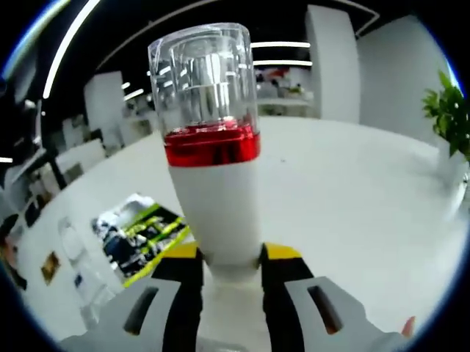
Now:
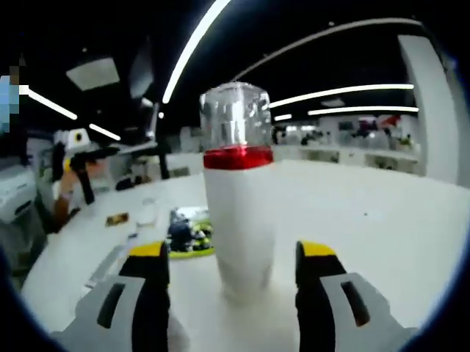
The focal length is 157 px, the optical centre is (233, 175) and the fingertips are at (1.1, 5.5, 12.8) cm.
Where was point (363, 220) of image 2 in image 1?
[282, 168]
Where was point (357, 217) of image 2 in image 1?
[274, 165]
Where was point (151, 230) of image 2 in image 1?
[87, 262]
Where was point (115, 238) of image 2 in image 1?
[67, 295]
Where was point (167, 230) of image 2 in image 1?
[104, 252]
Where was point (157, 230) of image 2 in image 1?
[92, 259]
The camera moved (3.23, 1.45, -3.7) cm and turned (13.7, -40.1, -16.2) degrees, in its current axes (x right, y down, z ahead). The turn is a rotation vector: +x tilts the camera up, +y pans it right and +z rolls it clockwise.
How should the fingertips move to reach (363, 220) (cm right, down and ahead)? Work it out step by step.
In image 1: (282, 168)
Lens distortion: too large to triangulate
Estimated depth ≈ 18.8 cm
Right of the camera ≈ 22.2 cm
Down from the camera ≈ 7.6 cm
Offset = (right, down, depth) − fingertips = (22.2, 7.6, 18.8) − (1.1, 5.5, 12.8) = (21.1, 2.1, 6.0) cm
If I closed now, would that point be between the fingertips? no
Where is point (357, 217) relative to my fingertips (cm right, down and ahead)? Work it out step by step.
In image 1: (274, 165)
Lens distortion: too large to triangulate
Estimated depth ≈ 20.3 cm
Right of the camera ≈ 21.7 cm
Down from the camera ≈ 7.3 cm
Offset = (right, down, depth) − fingertips = (21.7, 7.3, 20.3) − (1.1, 5.5, 12.8) = (20.6, 1.8, 7.5) cm
If I closed now, would that point be between the fingertips? no
